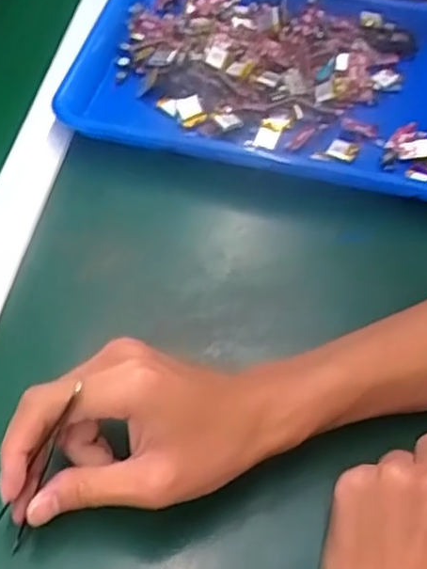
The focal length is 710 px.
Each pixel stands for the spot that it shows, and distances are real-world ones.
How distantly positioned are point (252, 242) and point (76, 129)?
0.532 feet

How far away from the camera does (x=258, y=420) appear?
1.178 ft

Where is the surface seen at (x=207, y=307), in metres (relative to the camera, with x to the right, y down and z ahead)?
(-0.004, 0.015, 0.467)

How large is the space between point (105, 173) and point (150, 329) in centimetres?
15.0

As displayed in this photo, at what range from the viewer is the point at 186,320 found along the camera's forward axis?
0.457m

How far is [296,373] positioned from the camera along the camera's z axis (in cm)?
38.0

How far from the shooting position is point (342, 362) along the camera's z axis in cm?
38.7

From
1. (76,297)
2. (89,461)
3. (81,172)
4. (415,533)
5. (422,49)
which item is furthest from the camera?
(422,49)

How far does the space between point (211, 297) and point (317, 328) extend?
73mm

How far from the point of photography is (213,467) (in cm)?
34.1

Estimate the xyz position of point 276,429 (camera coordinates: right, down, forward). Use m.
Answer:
(0.033, 0.075, 0.363)

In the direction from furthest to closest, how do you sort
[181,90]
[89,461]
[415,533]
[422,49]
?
1. [422,49]
2. [181,90]
3. [89,461]
4. [415,533]

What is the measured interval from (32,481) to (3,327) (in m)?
0.117

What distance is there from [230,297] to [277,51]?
0.246 m

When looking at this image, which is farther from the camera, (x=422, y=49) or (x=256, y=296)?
(x=422, y=49)

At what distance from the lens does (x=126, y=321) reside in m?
0.450

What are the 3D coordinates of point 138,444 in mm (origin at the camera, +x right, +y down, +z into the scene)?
(-36, 78, 338)

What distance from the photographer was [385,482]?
339mm

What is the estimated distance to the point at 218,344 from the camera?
1.473 feet

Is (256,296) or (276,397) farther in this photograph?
(256,296)

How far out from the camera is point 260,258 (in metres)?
0.500

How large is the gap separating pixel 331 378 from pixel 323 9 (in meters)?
0.415
